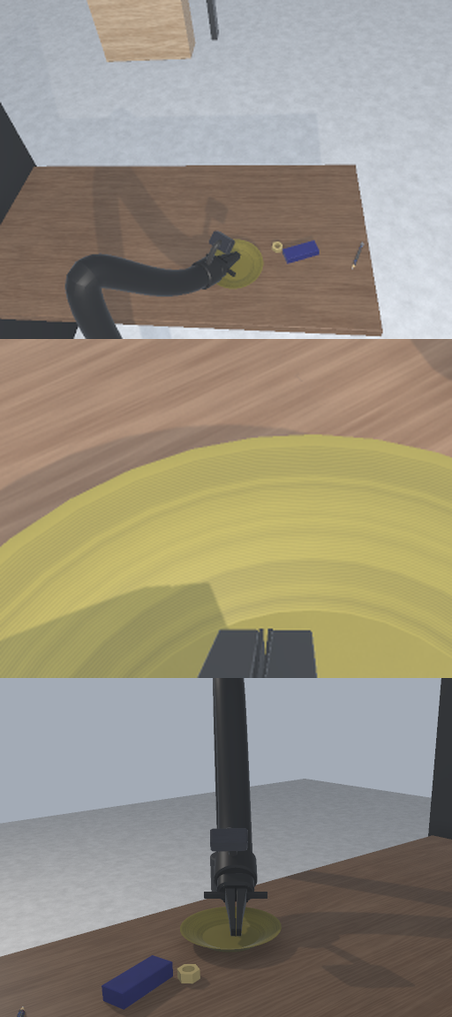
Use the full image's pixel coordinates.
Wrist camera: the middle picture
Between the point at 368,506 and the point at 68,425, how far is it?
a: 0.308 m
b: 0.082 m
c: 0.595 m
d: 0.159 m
b
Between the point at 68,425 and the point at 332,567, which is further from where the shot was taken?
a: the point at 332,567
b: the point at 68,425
b
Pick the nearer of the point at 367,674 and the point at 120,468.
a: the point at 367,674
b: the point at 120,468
a
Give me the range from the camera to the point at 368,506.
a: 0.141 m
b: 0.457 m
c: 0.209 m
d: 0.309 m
a
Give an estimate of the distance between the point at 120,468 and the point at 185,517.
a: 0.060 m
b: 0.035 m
b
